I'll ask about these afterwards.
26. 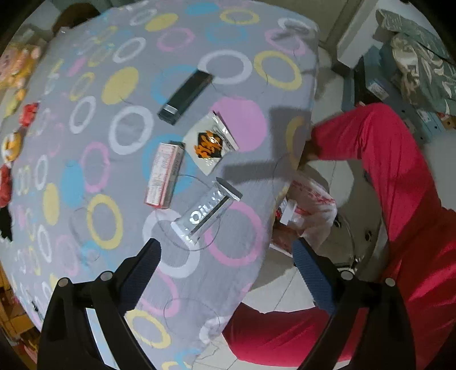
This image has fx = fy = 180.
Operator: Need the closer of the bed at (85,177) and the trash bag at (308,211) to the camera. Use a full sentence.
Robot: Depth-wise, of the bed at (85,177) and the trash bag at (308,211), the nearer is the bed.
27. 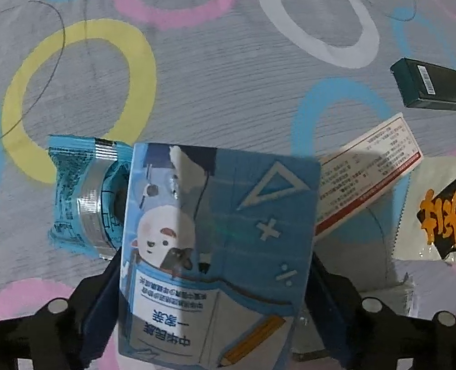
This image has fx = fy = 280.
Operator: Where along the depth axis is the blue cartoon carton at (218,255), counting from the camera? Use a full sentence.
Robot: The blue cartoon carton at (218,255) is at a depth of 3.2in.
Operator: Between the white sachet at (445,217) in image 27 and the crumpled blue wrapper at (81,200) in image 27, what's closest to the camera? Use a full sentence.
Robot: The nearer to the camera, of the white sachet at (445,217) in image 27 and the crumpled blue wrapper at (81,200) in image 27, is the crumpled blue wrapper.
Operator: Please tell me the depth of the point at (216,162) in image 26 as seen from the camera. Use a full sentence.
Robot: The camera sees the point at (216,162) in image 26 at a depth of 10.4in.
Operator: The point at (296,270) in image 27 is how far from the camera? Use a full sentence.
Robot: The range from the camera to the point at (296,270) in image 27 is 3.1in.
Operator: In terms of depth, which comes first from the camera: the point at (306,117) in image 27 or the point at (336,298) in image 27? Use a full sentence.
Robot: Of the point at (306,117) in image 27 and the point at (336,298) in image 27, the camera is closer to the point at (336,298) in image 27.
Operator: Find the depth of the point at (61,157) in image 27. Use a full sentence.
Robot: The point at (61,157) in image 27 has a depth from the camera of 4.5in.
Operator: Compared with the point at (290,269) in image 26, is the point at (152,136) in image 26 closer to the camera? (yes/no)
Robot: Yes
